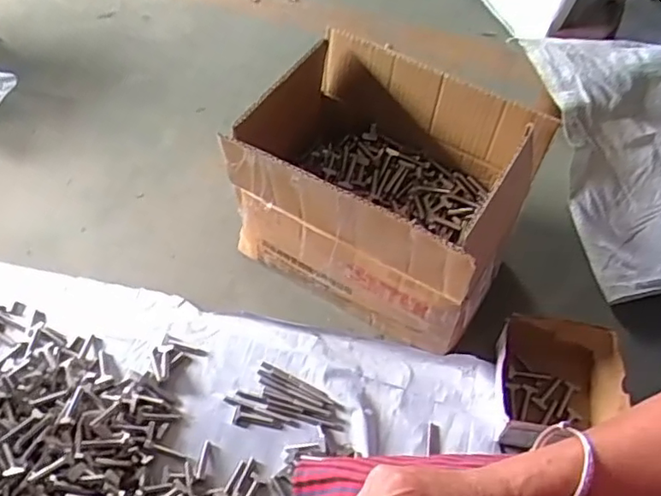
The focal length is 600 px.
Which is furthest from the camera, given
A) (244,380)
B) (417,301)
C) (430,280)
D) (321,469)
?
(430,280)

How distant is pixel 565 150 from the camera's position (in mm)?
952

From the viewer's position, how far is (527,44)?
1.030 m

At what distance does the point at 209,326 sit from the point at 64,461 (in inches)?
10.00

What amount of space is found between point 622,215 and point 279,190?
0.577m

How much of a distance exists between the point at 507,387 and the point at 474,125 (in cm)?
35.4

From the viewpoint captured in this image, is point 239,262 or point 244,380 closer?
point 244,380

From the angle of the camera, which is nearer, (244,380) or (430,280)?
(244,380)

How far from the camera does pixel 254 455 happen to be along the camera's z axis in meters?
0.780

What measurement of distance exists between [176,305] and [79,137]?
410 millimetres

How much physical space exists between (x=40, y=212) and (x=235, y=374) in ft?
1.454

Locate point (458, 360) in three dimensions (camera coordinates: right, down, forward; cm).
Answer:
(17.7, 15.5, 82.9)

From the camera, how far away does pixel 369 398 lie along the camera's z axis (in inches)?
31.80

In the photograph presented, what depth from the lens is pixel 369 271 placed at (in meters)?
0.754

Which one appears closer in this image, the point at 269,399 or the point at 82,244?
the point at 269,399

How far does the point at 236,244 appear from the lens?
941 millimetres

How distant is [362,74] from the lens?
2.797ft

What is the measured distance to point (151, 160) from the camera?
1047 mm

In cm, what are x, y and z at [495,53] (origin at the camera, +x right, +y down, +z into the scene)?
(33.2, -39.2, 121.2)

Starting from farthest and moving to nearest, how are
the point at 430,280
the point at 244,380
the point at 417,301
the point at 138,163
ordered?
1. the point at 138,163
2. the point at 430,280
3. the point at 244,380
4. the point at 417,301

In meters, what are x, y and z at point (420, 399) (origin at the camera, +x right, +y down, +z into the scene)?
(0.119, 0.202, 0.800)

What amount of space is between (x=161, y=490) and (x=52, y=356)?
255mm

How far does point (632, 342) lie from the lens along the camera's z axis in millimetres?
872
